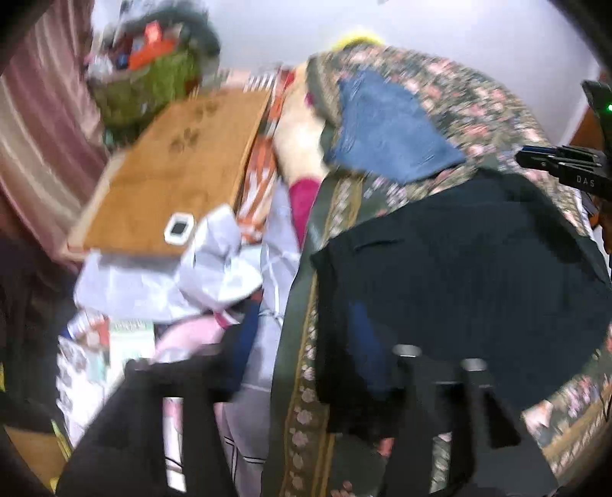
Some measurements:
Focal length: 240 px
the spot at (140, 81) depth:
74.3 centimeters.
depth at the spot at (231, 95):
53.9 centimeters.
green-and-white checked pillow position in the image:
Not in this picture.
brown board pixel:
(172, 172)
